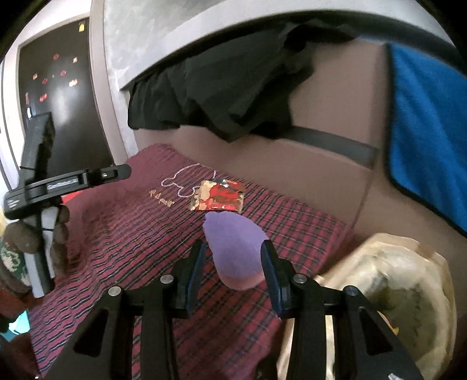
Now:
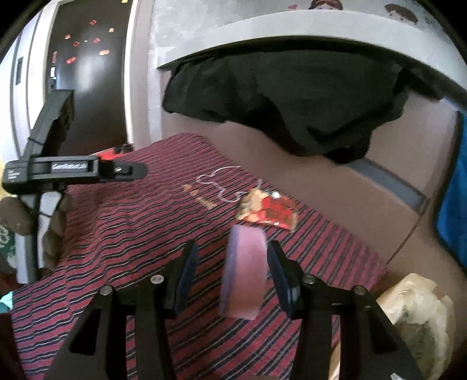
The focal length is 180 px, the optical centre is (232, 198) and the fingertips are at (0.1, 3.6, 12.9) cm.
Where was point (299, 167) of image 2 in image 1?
[243, 151]
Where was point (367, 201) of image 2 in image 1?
[310, 167]
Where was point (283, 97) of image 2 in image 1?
[204, 95]
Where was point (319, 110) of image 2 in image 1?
[234, 96]
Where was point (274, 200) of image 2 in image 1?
[222, 186]
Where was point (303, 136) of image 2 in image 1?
[226, 124]
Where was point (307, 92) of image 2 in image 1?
[221, 84]
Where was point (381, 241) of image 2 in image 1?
[338, 203]
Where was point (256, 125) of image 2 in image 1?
[201, 124]
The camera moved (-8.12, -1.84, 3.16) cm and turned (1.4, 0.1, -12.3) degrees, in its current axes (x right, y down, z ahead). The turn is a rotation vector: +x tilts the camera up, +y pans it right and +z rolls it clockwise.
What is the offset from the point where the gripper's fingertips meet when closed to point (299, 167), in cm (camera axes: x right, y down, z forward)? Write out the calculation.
Match in image 1: (243, 151)
Lens distortion: too large to triangulate
Depth ≈ 29.3 cm
Right of the camera ≈ 11.6 cm
Down from the camera ≈ -5.2 cm
From the fingertips = (right, down, depth) − fingertips = (11.6, -5.2, 29.3) − (0.1, 3.6, 12.9) = (11.5, -8.8, 16.4) cm
Would the fingertips close on that exact spot? no
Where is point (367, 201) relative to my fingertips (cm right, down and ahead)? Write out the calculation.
Match in image 1: (310, 167)
Lens distortion: too large to triangulate
Depth ≈ 21.0 cm
Right of the camera ≈ 19.9 cm
Down from the camera ≈ 0.5 cm
From the fingertips = (right, down, depth) − fingertips = (19.9, 0.5, 21.0) − (0.1, 3.6, 12.9) = (19.8, -3.1, 8.1) cm
Would the fingertips close on that exact spot? no
